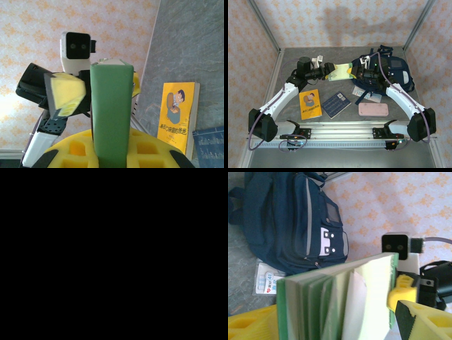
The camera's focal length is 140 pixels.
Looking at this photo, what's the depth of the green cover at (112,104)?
approx. 0.055 meters
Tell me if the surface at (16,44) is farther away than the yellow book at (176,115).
yes
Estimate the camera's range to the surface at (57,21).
approx. 0.645 meters
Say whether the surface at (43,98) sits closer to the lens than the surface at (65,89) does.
no
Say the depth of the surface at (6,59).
approx. 0.630 meters
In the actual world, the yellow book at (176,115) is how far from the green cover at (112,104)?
approx. 0.414 meters
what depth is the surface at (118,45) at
approx. 0.734 meters
